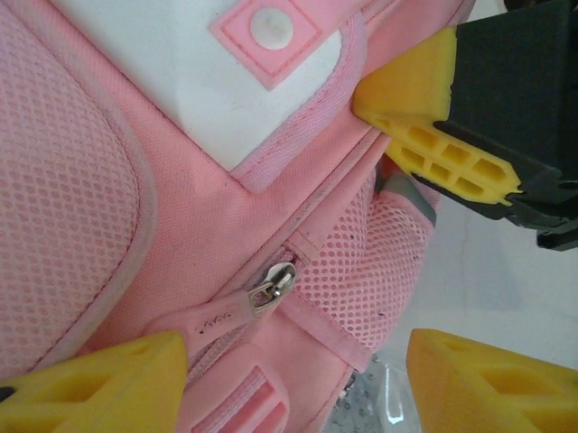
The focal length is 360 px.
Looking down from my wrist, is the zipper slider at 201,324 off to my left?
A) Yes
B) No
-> A
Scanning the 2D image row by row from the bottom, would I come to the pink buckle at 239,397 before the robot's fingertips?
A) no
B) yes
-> B
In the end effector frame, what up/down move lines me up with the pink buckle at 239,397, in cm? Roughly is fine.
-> 1cm down
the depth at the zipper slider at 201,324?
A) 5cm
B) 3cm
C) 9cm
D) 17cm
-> C
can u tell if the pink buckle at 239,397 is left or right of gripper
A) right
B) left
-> B
